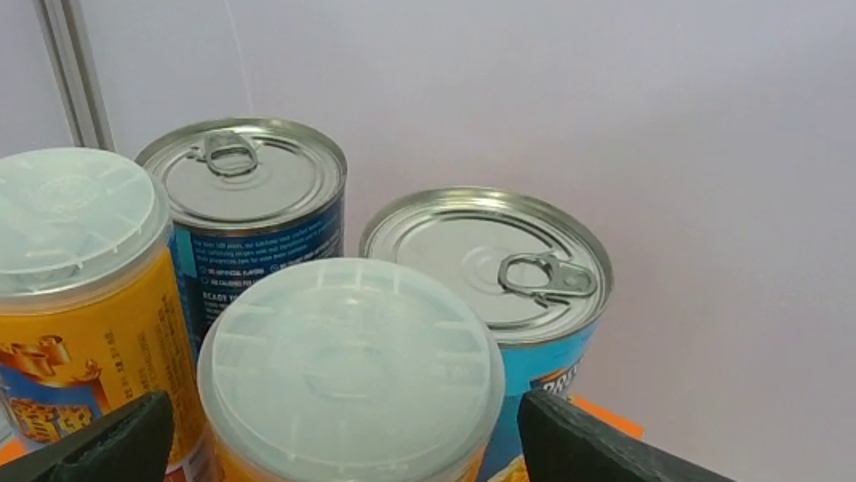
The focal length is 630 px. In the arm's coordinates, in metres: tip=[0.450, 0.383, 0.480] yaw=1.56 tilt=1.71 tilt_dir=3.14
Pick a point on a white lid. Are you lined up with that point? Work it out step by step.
White lid: pixel (349, 372)
Spot straight below the gripper: (346, 402)
Error right in the image ≈ 0.000 m
Error up in the image ≈ -0.012 m, ignoring height (the point only appears above the landing spot because of the viewpoint)
Image right, in the arm's axes = (cos(yaw), sin(yaw)) = (cos(1.56), sin(1.56)) = (0.011, 1.000)
Image up, in the arm's axes = (-sin(yaw), cos(yaw)) = (-1.000, 0.011)
Move = error right × image right + error up × image up = 0.000 × (0.011, 1.000) + (-0.012) × (-1.000, 0.011) = (0.012, 0.000) m
New position = tip + move = (0.450, 0.383) + (0.012, 0.000) = (0.462, 0.383) m
Length of the move = √(0.012² + 0.000²) = 0.012 m
Lined up (within 0.02 m)? 0.012 < 0.02, so yes
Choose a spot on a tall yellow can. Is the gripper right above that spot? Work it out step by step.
Tall yellow can: pixel (44, 253)
Spot straight below the gripper: (346, 402)
Error right in the image ≈ -0.075 m
Error up in the image ≈ 0.025 m
Image right, in the arm's axes = (cos(yaw), sin(yaw)) = (cos(1.56), sin(1.56)) = (0.011, 1.000)
Image up, in the arm's axes = (-sin(yaw), cos(yaw)) = (-1.000, 0.011)
Move = error right × image right + error up × image up = -0.075 × (0.011, 1.000) + 0.025 × (-1.000, 0.011) = (-0.026, -0.075) m
New position = tip + move = (0.450, 0.383) + (-0.026, -0.075) = (0.424, 0.308) m
Length of the move = √((-0.026)² + (-0.075)²) = 0.079 m
Lined up (within 0.02 m)? 0.079 ≥ 0.02, so no
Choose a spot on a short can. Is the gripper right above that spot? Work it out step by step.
Short can: pixel (512, 253)
Spot straight below the gripper: (346, 402)
Error right in the image ≈ 0.056 m
Error up in the image ≈ 0.077 m
Image right, in the arm's axes = (cos(yaw), sin(yaw)) = (cos(1.56), sin(1.56)) = (0.011, 1.000)
Image up, in the arm's axes = (-sin(yaw), cos(yaw)) = (-1.000, 0.011)
Move = error right × image right + error up × image up = 0.056 × (0.011, 1.000) + 0.077 × (-1.000, 0.011) = (-0.076, 0.057) m
New position = tip + move = (0.450, 0.383) + (-0.076, 0.057) = (0.374, 0.440) m
Length of the move = √((-0.076)² + 0.057²) = 0.095 m
Lined up (within 0.02 m)? 0.095 ≥ 0.02, so no
